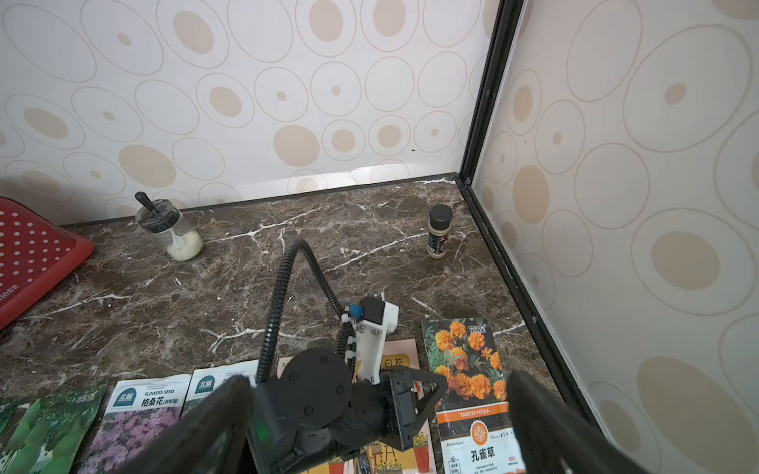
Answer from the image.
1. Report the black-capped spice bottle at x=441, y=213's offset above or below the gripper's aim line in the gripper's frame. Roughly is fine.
9 centimetres down.
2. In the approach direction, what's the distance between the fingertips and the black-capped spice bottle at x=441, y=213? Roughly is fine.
About 37 centimetres.
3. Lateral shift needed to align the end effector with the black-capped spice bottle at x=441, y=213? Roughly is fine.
11 centimetres right.
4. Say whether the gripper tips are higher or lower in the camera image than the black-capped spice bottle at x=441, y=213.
Lower.
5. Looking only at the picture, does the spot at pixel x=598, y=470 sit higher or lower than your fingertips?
Lower.
